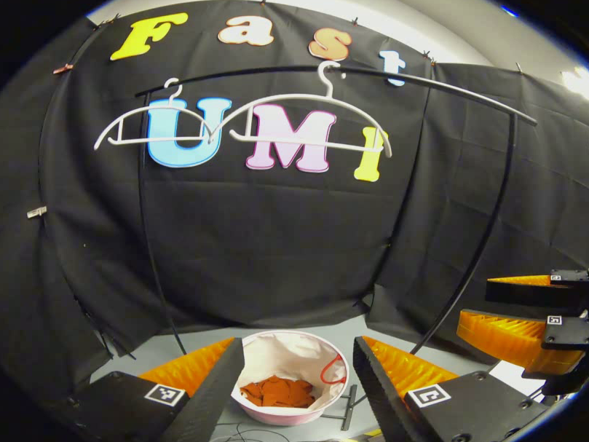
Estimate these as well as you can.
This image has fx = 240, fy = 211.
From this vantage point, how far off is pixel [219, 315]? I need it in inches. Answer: 46.3 in
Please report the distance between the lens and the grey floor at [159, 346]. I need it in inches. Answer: 40.7 in
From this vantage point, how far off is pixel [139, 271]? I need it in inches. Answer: 36.3 in
